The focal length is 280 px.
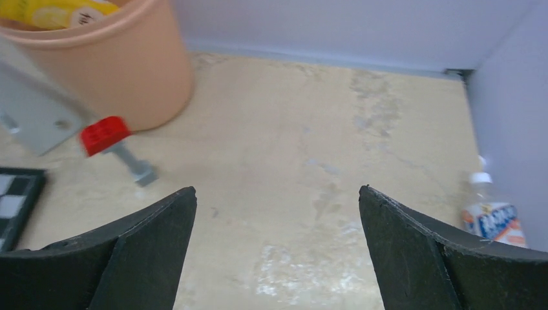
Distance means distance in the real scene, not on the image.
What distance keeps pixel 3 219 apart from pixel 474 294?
626 mm

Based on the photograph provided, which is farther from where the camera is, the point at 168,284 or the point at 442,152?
the point at 442,152

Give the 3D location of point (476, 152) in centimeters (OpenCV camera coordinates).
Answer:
(38.2, -1.3, 53.8)

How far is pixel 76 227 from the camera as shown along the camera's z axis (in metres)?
0.47

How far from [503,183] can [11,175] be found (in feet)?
2.86

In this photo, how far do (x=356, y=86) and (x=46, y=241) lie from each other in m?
0.64

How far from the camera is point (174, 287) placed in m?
0.12

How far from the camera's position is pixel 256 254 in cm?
45.0

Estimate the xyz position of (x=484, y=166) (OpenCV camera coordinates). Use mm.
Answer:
(391, 14, 530)

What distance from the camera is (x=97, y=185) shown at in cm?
49.8

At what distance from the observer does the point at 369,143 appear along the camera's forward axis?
545 millimetres

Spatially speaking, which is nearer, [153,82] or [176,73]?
[153,82]

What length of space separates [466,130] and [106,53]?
640 millimetres

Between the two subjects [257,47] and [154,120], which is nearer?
[154,120]

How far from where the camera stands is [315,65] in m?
0.63

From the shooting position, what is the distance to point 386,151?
1.762ft

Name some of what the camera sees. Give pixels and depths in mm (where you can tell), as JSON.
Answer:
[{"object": "counter", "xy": [291, 129], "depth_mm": 557}, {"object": "clear bottle", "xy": [491, 212]}]

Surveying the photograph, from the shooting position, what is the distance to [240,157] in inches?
20.76
